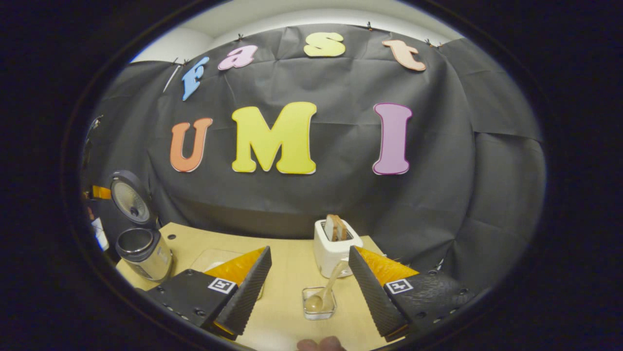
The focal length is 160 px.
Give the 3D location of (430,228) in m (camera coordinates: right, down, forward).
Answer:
(0.524, 0.184, 0.517)

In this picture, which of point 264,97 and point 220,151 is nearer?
point 264,97

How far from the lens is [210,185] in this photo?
640 mm

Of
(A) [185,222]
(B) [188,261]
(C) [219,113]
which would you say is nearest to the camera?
(B) [188,261]

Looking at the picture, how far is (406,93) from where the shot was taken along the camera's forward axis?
0.433 metres

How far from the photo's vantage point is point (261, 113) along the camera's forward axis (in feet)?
1.793

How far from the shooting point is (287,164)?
571 millimetres

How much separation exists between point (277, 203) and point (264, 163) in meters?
0.182

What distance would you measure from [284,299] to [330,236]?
10.49 inches

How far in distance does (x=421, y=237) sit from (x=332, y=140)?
0.594m

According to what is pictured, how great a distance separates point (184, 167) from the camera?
2.111 ft

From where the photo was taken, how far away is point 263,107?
0.540 meters

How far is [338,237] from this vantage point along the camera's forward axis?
0.475 meters

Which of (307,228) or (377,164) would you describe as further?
(307,228)

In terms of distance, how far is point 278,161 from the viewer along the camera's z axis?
1.888 feet

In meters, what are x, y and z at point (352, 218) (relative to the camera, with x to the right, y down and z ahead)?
(0.179, 0.126, 0.620)

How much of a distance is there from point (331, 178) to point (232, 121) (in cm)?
49.6
